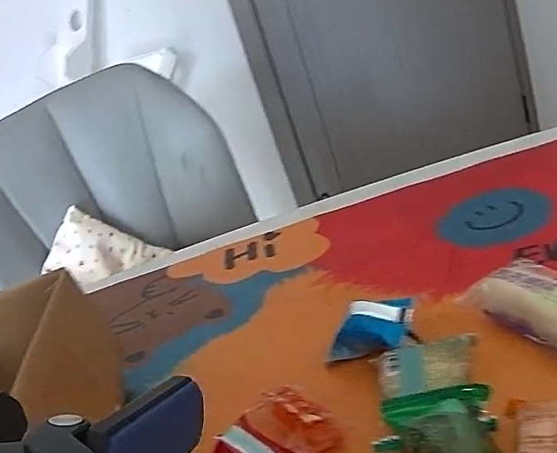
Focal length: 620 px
the depth at point <440, 268>?
A: 17.3 inches B: 11.3 inches
A
Point <49, 281> vs point <426, 99>, which is nearer the lens?
A: point <426, 99> B: point <49, 281>
B
Is the separation between point <200, 34> and the camera under 47 inches?
A: No B: Yes
A
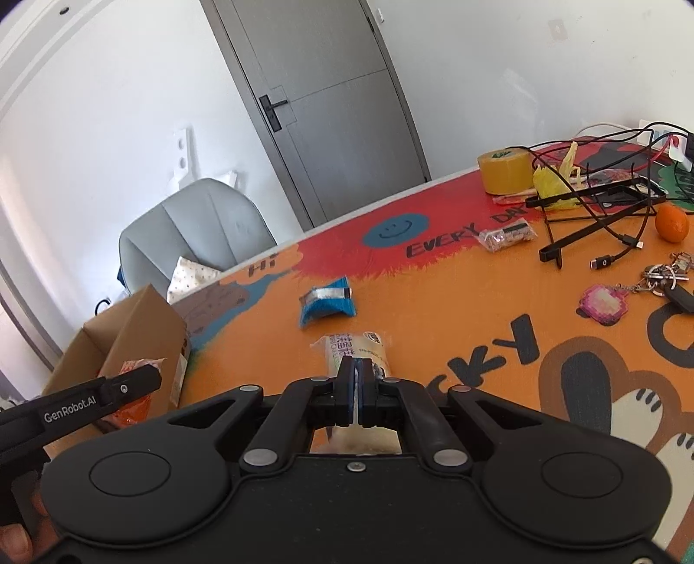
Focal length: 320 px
the depth at point <341, 204>?
A: 23.5 inches B: 77.2 inches C: 42.6 inches D: 13.0 inches
B
Point <96, 222> vs point <207, 63>, which is nearer the lens?
A: point <96, 222> B: point <207, 63>
B
Is the separation between point <273, 370> and the camera under 20 inches?
A: Yes B: No
A
